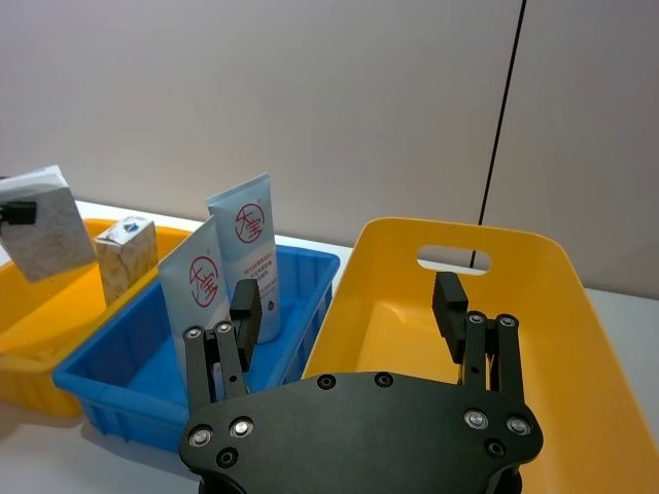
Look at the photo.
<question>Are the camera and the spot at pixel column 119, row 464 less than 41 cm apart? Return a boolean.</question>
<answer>True</answer>
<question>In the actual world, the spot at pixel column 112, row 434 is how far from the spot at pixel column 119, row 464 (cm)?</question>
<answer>3.0</answer>
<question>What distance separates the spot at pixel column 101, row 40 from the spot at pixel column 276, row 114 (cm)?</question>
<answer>26.9</answer>
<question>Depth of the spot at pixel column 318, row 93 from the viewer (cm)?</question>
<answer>49.5</answer>
